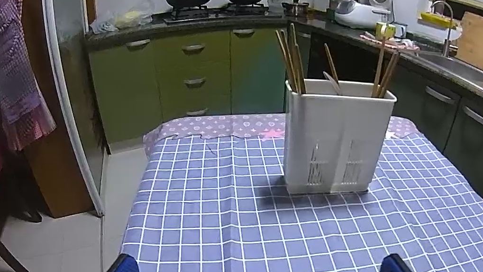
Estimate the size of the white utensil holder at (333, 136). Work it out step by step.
Physical size ≈ 16.4 cm
Opposite edges: (337, 192), (341, 81)
Size in pixels = √((341 - 337)² + (192 - 81)²) = 111 px
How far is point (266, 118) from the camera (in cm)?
63.9
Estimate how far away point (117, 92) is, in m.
1.60
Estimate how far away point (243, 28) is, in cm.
166.4
